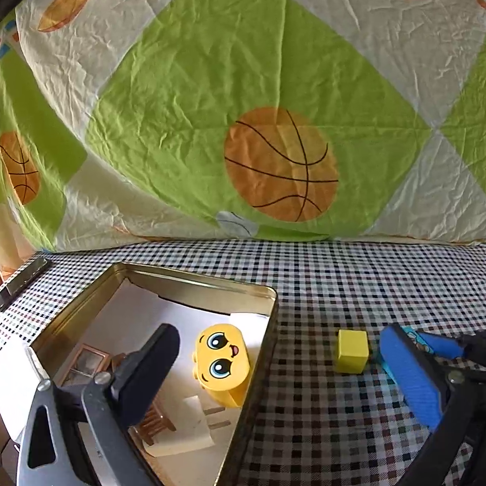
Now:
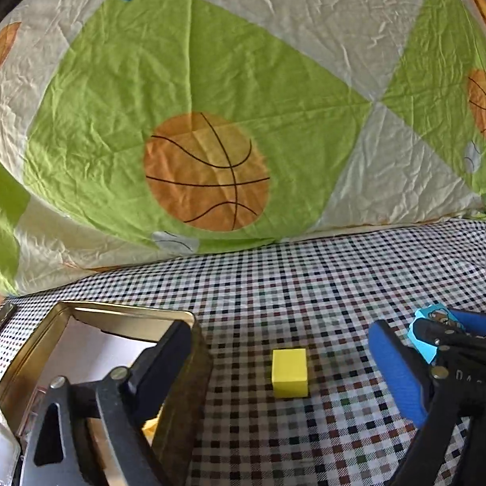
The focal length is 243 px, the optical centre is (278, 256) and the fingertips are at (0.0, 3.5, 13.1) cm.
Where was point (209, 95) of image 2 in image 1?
[296, 95]
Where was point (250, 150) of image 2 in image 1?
[325, 152]
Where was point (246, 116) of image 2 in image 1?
[327, 121]
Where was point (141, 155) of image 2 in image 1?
[223, 136]
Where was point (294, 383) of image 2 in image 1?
[358, 358]
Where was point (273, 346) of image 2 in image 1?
[331, 329]
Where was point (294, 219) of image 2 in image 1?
[351, 220]
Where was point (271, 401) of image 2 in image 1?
[330, 375]
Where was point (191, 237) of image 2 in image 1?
[255, 221]
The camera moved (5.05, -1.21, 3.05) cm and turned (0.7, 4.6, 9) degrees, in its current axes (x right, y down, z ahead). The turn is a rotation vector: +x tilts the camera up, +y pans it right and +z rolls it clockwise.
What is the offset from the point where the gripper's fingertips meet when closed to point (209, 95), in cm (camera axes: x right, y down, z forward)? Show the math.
Match in image 1: (296, 95)
Lens distortion: too large to triangulate
Depth by eye ≈ 22.8 cm
Right of the camera ≈ -8.1 cm
Down from the camera ≈ -18.5 cm
From the fingertips = (right, down, depth) - fingertips = (-8.1, -18.5, 22.8) - (0.0, 3.5, 13.1) = (-8.1, -22.0, 9.7) cm
Between the fingers? no
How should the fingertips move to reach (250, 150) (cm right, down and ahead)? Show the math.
Match in image 1: (325, 152)
Lens distortion: too large to triangulate
Depth by eye ≈ 27.1 cm
Right of the camera ≈ -3.4 cm
Down from the camera ≈ -12.7 cm
From the fingertips = (right, down, depth) - fingertips = (-3.4, -12.7, 27.1) - (0.0, 3.5, 13.1) = (-3.4, -16.2, 14.0) cm
Between the fingers? no
